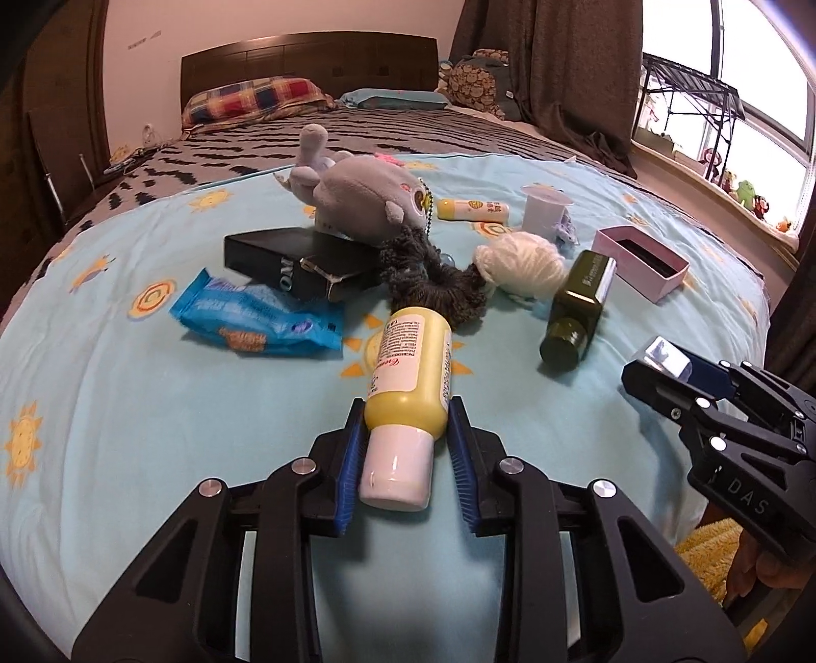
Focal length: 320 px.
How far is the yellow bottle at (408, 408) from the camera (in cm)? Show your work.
True span ≈ 2.8 cm
Endpoints: (366, 404), (447, 413)
Span in the image = √((447 − 366)² + (413 − 404)²) = 81 px
Distance from the camera = focal length × true span ÷ span in the image = 320 × 2.8 ÷ 81 = 11.1 cm
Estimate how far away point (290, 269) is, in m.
0.15
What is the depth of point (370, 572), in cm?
8.3
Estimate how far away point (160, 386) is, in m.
0.12
